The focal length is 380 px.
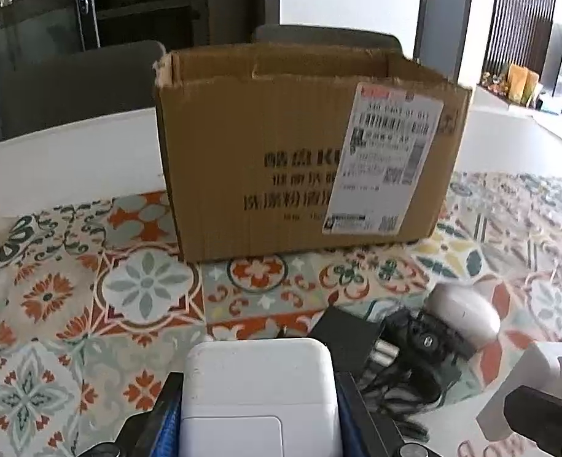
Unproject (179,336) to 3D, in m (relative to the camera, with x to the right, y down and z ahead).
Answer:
(-0.073, 0.076, 0.254)

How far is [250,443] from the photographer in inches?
3.32

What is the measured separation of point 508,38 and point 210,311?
307.4 cm

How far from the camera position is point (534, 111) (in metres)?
2.188

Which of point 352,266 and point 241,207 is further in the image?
point 352,266

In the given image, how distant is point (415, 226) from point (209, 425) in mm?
287

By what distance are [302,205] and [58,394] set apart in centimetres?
22.7

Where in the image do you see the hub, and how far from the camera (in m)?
[549,383], 0.111 m

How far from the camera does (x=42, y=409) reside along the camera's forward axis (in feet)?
0.647

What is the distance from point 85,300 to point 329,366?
24.5 cm

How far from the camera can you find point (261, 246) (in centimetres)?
30.8

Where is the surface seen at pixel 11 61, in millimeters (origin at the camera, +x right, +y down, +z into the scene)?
(-1103, -767, 1192)

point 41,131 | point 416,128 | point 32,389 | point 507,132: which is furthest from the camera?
point 507,132

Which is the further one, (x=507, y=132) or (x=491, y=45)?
(x=491, y=45)

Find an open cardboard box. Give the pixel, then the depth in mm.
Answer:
(312, 153), 265 mm

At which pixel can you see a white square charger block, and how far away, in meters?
(260, 420), 0.089 meters

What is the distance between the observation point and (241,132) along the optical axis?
0.244m

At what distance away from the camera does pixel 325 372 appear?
0.099 meters

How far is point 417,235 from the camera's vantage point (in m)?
0.339

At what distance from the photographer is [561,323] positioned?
0.275 metres
